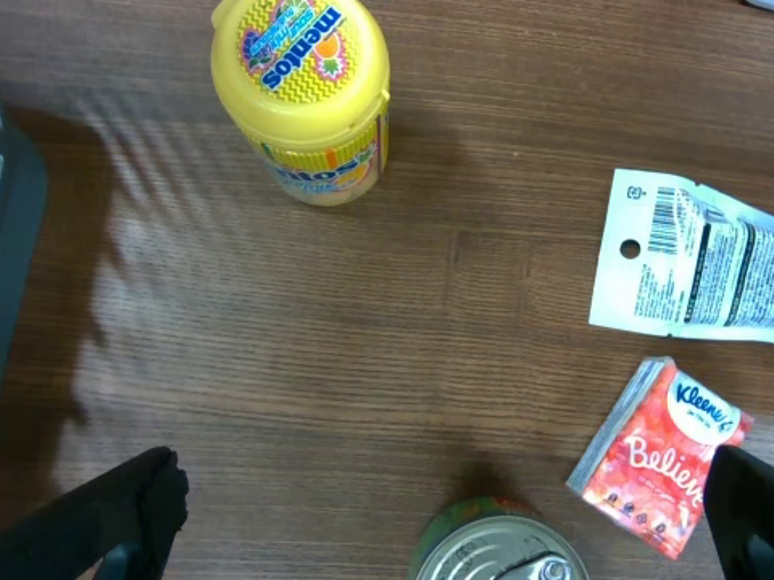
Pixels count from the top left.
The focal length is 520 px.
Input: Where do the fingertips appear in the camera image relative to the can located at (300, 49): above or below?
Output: below
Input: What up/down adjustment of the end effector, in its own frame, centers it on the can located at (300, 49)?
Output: up: 6.9 centimetres
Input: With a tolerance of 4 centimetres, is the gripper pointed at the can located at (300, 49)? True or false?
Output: false
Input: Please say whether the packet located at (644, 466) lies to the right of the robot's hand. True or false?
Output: true
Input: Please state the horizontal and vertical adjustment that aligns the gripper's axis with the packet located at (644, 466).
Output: right: 8.5 centimetres; down: 9.3 centimetres
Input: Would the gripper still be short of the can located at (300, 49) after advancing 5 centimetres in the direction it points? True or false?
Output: true
